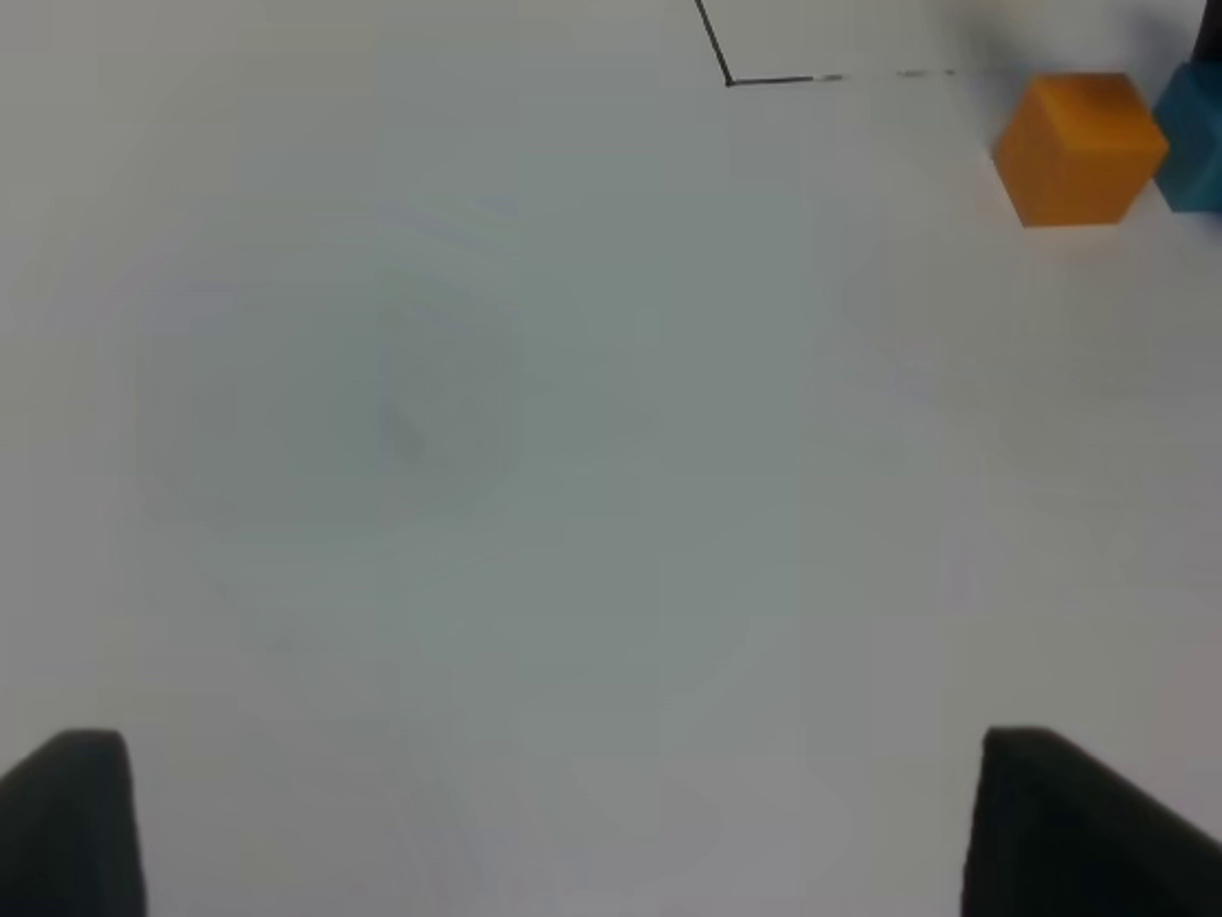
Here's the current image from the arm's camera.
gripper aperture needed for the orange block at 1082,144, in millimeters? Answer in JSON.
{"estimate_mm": 61}
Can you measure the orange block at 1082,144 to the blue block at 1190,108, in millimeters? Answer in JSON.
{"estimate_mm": 53}
